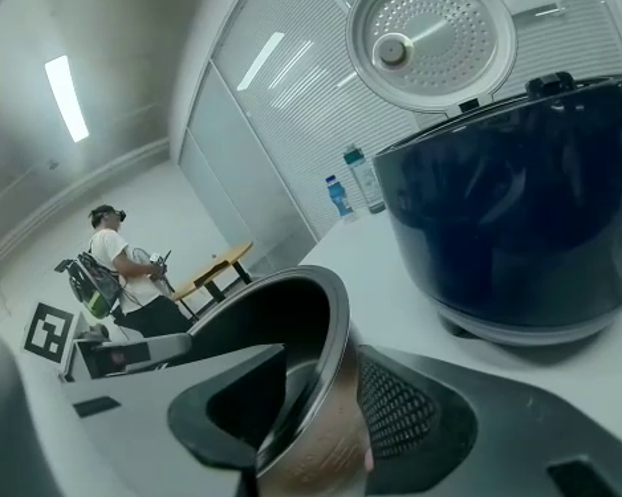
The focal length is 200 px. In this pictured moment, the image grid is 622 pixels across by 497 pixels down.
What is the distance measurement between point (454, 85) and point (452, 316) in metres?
0.33

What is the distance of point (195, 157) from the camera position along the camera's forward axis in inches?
94.54

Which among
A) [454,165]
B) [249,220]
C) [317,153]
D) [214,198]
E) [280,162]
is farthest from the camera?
[214,198]

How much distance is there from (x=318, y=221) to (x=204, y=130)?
1681mm

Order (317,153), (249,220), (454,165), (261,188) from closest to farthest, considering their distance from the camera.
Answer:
(454,165), (317,153), (261,188), (249,220)

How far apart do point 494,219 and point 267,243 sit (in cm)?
247.2

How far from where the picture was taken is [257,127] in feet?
4.71

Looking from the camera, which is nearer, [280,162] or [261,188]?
[280,162]

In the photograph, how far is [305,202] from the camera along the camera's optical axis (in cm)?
161.6

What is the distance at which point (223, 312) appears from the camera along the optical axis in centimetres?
21.8

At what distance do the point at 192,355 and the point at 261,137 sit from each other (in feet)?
5.43

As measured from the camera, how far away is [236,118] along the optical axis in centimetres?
151.0

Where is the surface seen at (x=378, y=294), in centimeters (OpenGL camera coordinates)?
(11.9, -8.2, -33.7)

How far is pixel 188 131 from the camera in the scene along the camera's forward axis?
214.4 centimetres

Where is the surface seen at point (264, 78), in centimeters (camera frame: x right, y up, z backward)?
(-33.2, 116.7, -112.4)

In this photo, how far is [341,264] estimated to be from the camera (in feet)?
1.68

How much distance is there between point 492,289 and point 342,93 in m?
1.19

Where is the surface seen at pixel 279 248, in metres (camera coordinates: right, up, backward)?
(-0.375, 0.000, -2.345)

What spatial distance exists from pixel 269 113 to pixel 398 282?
4.870 ft

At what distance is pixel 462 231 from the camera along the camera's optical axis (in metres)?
0.11

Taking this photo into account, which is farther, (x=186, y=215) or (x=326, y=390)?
(x=186, y=215)

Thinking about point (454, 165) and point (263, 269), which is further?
point (263, 269)

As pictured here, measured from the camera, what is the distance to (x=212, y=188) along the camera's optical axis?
2592mm
